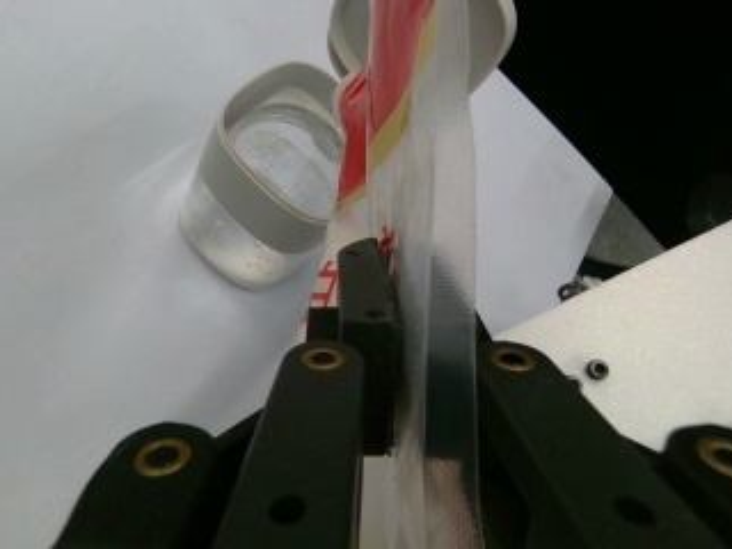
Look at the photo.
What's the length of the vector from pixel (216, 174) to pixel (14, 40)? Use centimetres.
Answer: 17.5 cm
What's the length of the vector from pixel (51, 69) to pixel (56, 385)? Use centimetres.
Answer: 18.3 cm
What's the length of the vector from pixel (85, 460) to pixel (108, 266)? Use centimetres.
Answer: 9.8 cm
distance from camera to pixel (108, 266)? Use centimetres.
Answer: 25.9 cm
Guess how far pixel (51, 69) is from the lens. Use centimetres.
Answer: 27.7 cm
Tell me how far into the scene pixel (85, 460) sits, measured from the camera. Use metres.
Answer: 0.227 m
